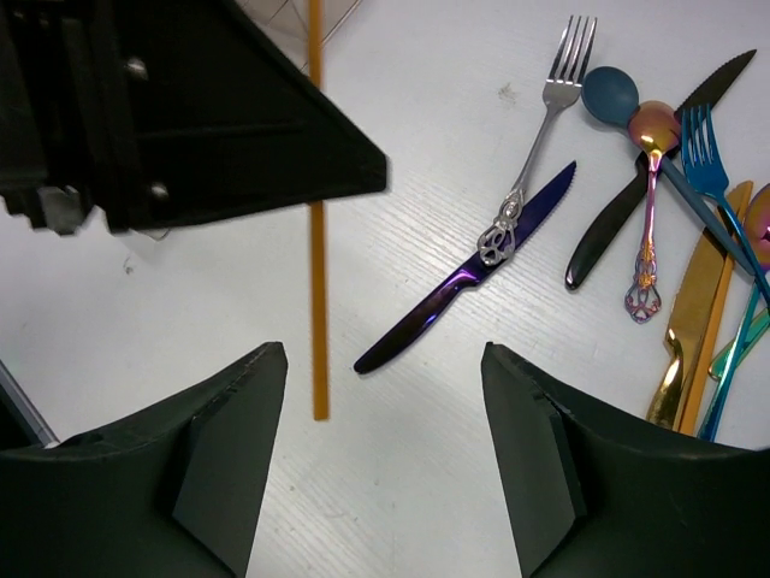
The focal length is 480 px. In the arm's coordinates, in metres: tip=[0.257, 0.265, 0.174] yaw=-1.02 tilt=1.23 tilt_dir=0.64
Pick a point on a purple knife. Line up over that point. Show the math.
Purple knife: pixel (463, 275)
Going straight down, the gripper lands at: (453, 411)
Gap right in the picture ≈ 0.012 m
Gap up in the picture ≈ 0.091 m
Picture right, in the arm's axes = (cos(yaw), sin(yaw)) = (cos(-1.02), sin(-1.02)) = (0.523, -0.852)
Picture up, in the arm's axes = (-sin(yaw), cos(yaw)) = (0.852, 0.523)
Move = gap right × picture right + gap up × picture up = 0.012 × (0.523, -0.852) + 0.091 × (0.852, 0.523) = (0.084, 0.037) m
Goal = tip + move = (0.257, 0.265) + (0.084, 0.037) = (0.341, 0.302) m
Distance to move = √(0.084² + 0.037²) = 0.092 m
Lined up already (within 0.02 m)? 0.092 ≥ 0.02, so no
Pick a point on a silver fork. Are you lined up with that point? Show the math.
Silver fork: pixel (542, 133)
Going straight down, the gripper lands at: (453, 411)
Gap right in the picture ≈ 0.076 m
Gap up in the picture ≈ 0.193 m
Picture right, in the arm's axes = (cos(yaw), sin(yaw)) = (cos(-1.02), sin(-1.02)) = (0.523, -0.852)
Picture up, in the arm's axes = (-sin(yaw), cos(yaw)) = (0.852, 0.523)
Move = gap right × picture right + gap up × picture up = 0.076 × (0.523, -0.852) + 0.193 × (0.852, 0.523) = (0.204, 0.036) m
Goal = tip + move = (0.257, 0.265) + (0.204, 0.036) = (0.461, 0.301) m
Distance to move = √(0.204² + 0.036²) = 0.207 m
Lined up (within 0.02 m)? 0.207 ≥ 0.02, so no
